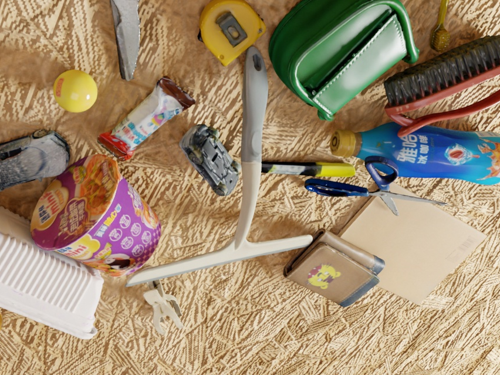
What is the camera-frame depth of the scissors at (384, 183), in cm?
63.1
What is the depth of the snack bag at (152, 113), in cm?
55.1
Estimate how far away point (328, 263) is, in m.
0.701
